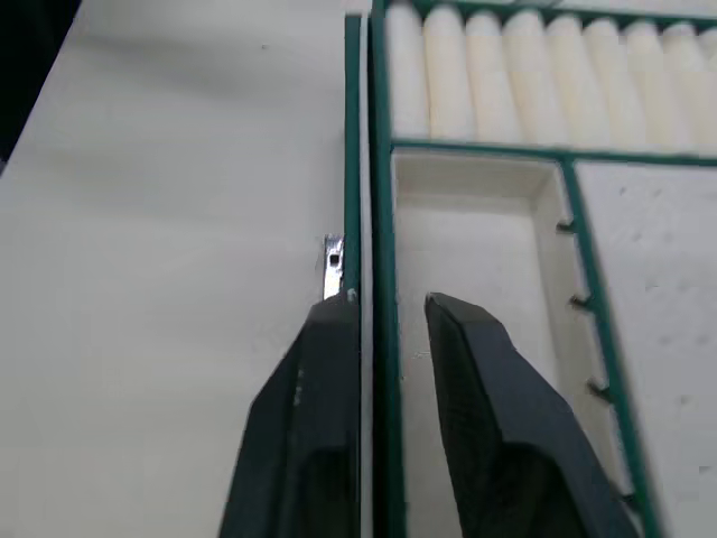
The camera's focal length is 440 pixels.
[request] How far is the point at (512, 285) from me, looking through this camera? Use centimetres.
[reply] 13.0 centimetres.
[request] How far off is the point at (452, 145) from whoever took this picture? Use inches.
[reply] 5.1 inches.
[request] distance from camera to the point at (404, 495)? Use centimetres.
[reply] 8.9 centimetres.
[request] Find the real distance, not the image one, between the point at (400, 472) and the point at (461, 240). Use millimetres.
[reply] 72 millimetres.
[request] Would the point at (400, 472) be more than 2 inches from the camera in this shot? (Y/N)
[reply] Y.
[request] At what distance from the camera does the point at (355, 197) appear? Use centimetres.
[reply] 12.0 centimetres.
